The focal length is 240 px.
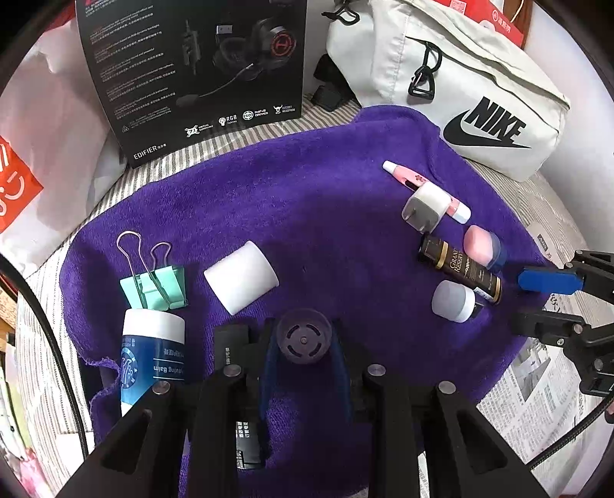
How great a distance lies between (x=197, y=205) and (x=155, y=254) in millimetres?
47

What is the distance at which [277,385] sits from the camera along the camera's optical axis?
112 mm

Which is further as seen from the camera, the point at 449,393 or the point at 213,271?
the point at 213,271

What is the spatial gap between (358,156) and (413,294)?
12.5 centimetres

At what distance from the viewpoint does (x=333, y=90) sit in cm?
24.9

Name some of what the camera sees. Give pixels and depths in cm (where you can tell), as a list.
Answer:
- purple towel [307,199]: 17.0 cm
- mint binder clip [155,289]: 11.9 cm
- white Nike bag [472,88]
- white roll [242,278]: 11.3 cm
- white plastic bag [46,126]
- black headset box [200,73]

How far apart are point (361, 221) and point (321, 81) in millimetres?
267

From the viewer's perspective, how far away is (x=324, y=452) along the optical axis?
0.095 metres

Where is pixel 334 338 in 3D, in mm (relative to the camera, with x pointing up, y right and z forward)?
(-33, 14, 104)

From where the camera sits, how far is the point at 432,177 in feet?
0.628

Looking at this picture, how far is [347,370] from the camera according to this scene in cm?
8.0

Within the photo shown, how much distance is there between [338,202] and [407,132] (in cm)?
11.3

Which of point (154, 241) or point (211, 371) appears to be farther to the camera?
point (154, 241)

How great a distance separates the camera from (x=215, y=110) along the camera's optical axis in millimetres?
193

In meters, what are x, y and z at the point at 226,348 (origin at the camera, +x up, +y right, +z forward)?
(-0.042, -0.039, 0.111)

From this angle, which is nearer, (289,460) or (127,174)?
(289,460)

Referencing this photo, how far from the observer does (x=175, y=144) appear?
0.203m

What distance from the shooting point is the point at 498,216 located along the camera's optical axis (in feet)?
0.493
